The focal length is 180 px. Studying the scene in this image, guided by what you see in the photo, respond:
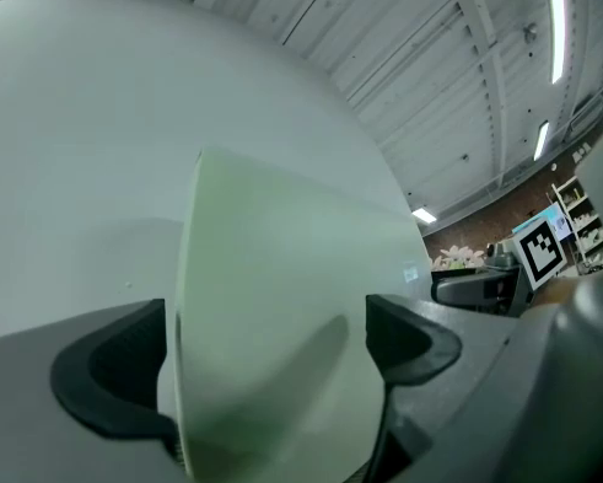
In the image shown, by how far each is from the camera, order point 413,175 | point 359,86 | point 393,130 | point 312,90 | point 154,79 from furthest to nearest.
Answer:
point 413,175, point 393,130, point 359,86, point 312,90, point 154,79

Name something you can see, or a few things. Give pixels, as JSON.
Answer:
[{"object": "panel", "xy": [274, 268]}]

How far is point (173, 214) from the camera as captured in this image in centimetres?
17.7

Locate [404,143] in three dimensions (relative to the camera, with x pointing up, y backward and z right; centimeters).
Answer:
(120.9, -207.5, 137.2)

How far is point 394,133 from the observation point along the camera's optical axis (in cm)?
189.5

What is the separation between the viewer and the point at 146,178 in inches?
6.43

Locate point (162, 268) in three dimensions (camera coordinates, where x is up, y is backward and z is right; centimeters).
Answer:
(-3.1, -15.5, -13.6)

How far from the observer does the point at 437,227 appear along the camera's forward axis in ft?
14.308

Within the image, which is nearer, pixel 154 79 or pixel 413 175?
pixel 154 79

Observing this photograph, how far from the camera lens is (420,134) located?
1.947m

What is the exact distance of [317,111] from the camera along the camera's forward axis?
55.4cm

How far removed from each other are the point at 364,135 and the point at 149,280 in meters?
0.940

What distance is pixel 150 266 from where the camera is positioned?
148 millimetres

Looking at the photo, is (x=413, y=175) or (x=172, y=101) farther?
(x=413, y=175)

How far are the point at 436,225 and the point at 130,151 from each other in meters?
5.638

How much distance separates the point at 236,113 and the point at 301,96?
37.7cm

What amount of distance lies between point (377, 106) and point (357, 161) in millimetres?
1532

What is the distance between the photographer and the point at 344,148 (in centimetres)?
55.2
